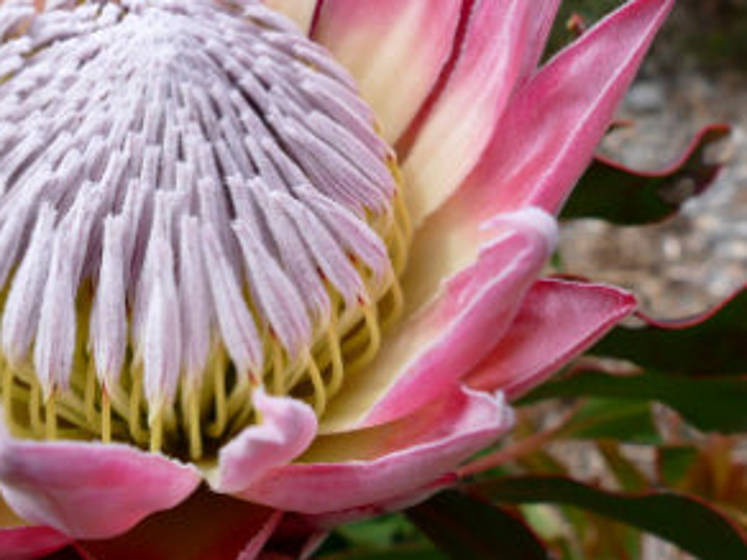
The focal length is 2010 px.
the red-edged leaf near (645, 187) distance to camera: 334 millimeters.
